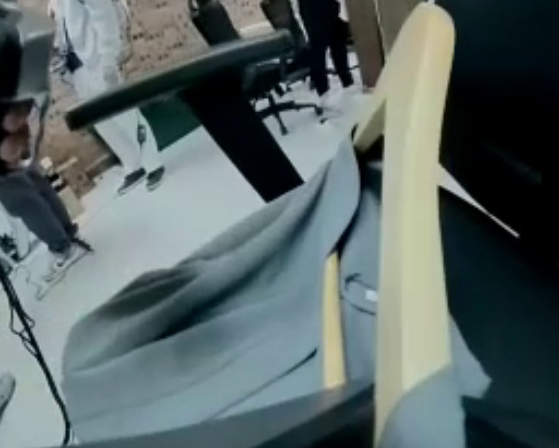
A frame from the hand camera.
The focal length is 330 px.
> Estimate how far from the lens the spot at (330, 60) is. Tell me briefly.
About 9.0 feet from the camera.
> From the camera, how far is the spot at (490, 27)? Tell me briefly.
It's 0.7 feet away.
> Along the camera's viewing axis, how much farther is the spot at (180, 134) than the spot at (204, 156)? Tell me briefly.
About 2.1 feet.
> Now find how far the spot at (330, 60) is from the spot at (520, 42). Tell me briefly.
9.5 feet or so.
